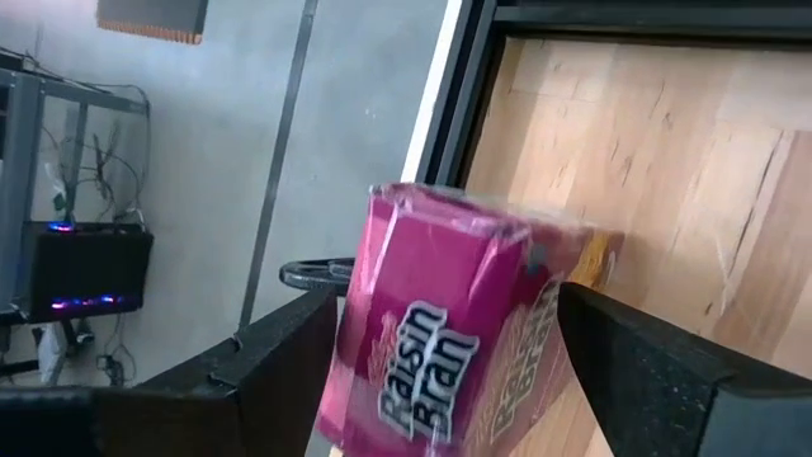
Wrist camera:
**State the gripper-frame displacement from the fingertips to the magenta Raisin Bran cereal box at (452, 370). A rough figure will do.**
0 inches left, 0 inches down and 1 inch back in the gripper frame.

